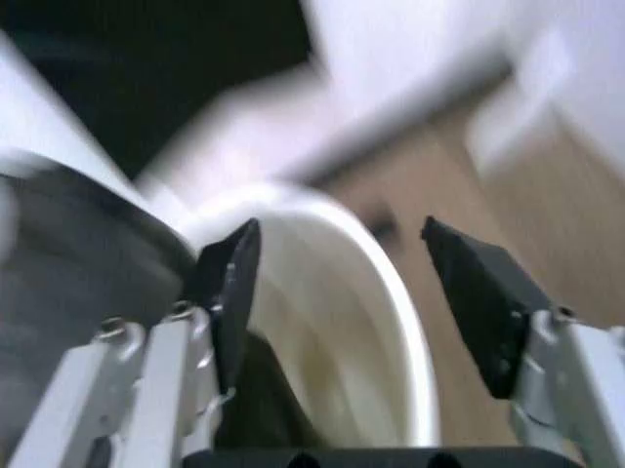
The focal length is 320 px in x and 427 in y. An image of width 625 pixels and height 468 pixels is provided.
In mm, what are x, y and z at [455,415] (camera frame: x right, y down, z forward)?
(186, 171, 403)

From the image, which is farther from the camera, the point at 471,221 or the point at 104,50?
the point at 471,221

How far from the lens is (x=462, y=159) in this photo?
1.874ft

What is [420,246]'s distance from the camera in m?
0.522

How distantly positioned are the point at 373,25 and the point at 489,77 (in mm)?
262

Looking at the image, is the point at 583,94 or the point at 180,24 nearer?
the point at 180,24

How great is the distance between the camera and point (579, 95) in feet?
1.582

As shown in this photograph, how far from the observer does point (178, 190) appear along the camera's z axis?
0.520 meters

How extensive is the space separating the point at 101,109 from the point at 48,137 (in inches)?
3.83

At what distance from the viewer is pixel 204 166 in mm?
511

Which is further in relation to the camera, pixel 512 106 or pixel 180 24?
pixel 512 106

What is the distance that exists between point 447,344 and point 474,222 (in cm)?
16.3

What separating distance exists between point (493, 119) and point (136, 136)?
590mm

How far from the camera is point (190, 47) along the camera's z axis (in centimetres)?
37.6

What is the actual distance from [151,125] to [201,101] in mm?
67

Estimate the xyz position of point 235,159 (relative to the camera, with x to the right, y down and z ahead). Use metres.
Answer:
(-0.121, -0.095, 0.518)

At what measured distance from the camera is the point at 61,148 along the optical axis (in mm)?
418

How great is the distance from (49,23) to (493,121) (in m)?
0.651

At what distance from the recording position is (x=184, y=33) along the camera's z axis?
365 millimetres

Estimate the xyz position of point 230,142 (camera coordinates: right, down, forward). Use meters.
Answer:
(-0.124, -0.111, 0.498)

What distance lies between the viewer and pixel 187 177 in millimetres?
515
